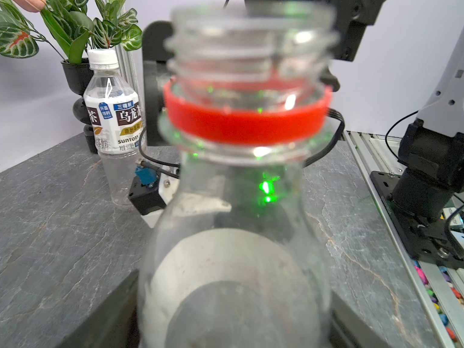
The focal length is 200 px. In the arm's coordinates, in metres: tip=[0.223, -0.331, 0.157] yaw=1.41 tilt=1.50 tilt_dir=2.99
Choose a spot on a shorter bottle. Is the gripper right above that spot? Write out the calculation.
Shorter bottle: pixel (111, 99)
Going straight down, the gripper lands: below the picture
Offset right in the picture ≈ -0.131 m
Offset up in the picture ≈ 0.196 m
Picture right, in the arm's axes = (cos(yaw), sin(yaw)) = (cos(1.41), sin(1.41)) = (0.160, 0.987)
Picture up, in the arm's axes = (-sin(yaw), cos(yaw)) = (-0.987, 0.160)
Move = offset right × picture right + offset up × picture up = -0.131 × (0.160, 0.987) + 0.196 × (-0.987, 0.160) = (-0.214, -0.098) m
Goal = tip + move = (0.223, -0.331) + (-0.214, -0.098) = (0.009, -0.429) m
Length of the move = √((-0.214)² + (-0.098)²) = 0.235 m
Lined up (within 0.02 m)? 0.235 ≥ 0.02, so no
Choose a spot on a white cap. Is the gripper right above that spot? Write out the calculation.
White cap: pixel (103, 59)
Going straight down, the gripper lands: below the picture
Offset right in the picture ≈ -0.134 m
Offset up in the picture ≈ 0.207 m
Picture right, in the arm's axes = (cos(yaw), sin(yaw)) = (cos(1.41), sin(1.41)) = (0.160, 0.987)
Picture up, in the arm's axes = (-sin(yaw), cos(yaw)) = (-0.987, 0.160)
Move = offset right × picture right + offset up × picture up = -0.134 × (0.160, 0.987) + 0.207 × (-0.987, 0.160) = (-0.226, -0.099) m
Goal = tip + move = (0.223, -0.331) + (-0.226, -0.099) = (-0.003, -0.430) m
Length of the move = √((-0.226)² + (-0.099)²) = 0.247 m
Lined up (within 0.02 m)? 0.247 ≥ 0.02, so no
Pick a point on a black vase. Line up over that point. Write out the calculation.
Black vase: pixel (77, 71)
Going straight down, the gripper lands: below the picture
Offset right in the picture ≈ -0.262 m
Offset up in the picture ≈ 0.349 m
Picture right, in the arm's axes = (cos(yaw), sin(yaw)) = (cos(1.41), sin(1.41)) = (0.160, 0.987)
Picture up, in the arm's axes = (-sin(yaw), cos(yaw)) = (-0.987, 0.160)
Move = offset right × picture right + offset up × picture up = -0.262 × (0.160, 0.987) + 0.349 × (-0.987, 0.160) = (-0.386, -0.203) m
Goal = tip + move = (0.223, -0.331) + (-0.386, -0.203) = (-0.163, -0.534) m
Length of the move = √((-0.386)² + (-0.203)²) = 0.436 m
Lined up already (within 0.02 m)? 0.436 ≥ 0.02, so no
